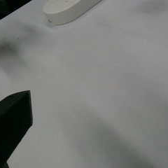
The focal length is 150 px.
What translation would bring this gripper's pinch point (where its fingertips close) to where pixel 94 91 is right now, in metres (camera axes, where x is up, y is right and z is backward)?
(-0.003, 0.002, -0.094)

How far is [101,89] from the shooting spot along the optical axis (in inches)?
8.00

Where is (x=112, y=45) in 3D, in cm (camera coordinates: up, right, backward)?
(6.3, 4.7, -24.9)

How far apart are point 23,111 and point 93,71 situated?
0.514 ft

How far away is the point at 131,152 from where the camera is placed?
146 millimetres

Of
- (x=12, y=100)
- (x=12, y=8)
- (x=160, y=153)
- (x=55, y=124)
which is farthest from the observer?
(x=12, y=8)

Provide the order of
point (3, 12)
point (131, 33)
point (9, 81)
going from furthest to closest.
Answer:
point (3, 12) → point (9, 81) → point (131, 33)

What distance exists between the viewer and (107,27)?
28.5 cm

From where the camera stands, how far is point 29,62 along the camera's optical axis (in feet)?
0.98

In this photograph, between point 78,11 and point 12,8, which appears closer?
point 78,11

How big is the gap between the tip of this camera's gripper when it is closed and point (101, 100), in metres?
0.08

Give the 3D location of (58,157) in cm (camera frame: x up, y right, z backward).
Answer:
(-8.1, -2.8, -16.9)

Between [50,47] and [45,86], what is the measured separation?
0.10m

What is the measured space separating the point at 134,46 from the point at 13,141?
0.21 meters

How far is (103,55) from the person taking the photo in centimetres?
24.1

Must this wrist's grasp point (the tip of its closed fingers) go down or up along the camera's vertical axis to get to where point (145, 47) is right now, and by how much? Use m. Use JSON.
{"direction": "up", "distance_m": 0.060}

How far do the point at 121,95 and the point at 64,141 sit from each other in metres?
0.09

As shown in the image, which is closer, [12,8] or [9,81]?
[9,81]

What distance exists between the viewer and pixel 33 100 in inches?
9.26

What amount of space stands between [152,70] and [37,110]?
0.17 meters

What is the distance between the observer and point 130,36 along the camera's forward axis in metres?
0.25

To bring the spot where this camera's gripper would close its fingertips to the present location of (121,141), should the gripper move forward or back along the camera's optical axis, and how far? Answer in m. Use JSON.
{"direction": "forward", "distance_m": 0.044}

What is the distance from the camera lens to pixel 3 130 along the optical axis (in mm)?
68

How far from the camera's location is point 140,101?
0.574 ft

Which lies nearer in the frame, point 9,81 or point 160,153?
point 160,153

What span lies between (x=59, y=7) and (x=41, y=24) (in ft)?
0.25

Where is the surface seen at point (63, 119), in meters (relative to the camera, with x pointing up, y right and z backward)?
(-0.045, -0.026, -0.196)
